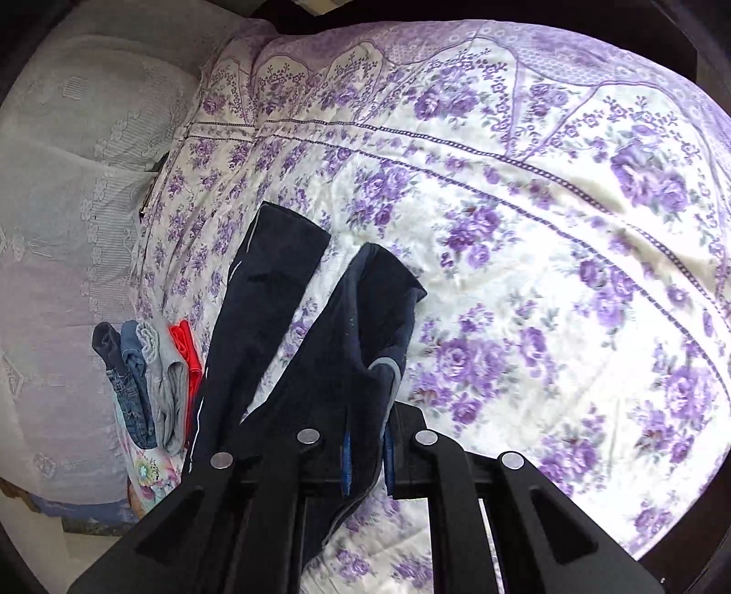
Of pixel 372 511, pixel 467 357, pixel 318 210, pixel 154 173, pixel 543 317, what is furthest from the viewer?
pixel 154 173

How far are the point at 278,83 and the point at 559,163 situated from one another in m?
0.485

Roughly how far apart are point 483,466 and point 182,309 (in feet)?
1.958

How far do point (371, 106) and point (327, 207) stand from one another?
0.135 meters

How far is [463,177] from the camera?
0.185m

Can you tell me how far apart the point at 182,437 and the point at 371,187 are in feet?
1.802

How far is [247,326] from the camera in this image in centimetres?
30.1

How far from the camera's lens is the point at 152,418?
1.247ft

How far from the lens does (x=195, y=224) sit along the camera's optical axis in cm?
45.9

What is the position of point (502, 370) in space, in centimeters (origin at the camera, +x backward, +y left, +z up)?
(-15.6, -8.3, -3.6)

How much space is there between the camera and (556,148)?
5.50 inches

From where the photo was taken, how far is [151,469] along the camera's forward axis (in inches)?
17.66

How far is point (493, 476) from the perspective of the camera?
6.3cm

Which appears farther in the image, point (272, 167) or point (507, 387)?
point (272, 167)

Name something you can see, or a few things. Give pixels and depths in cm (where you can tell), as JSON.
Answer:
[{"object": "pants", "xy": [365, 329]}, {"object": "flowered cover", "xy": [548, 273], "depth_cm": 14.4}]

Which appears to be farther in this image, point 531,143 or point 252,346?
point 252,346

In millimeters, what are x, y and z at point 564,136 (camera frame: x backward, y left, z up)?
(-135, -141, 125)

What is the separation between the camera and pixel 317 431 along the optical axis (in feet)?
0.257
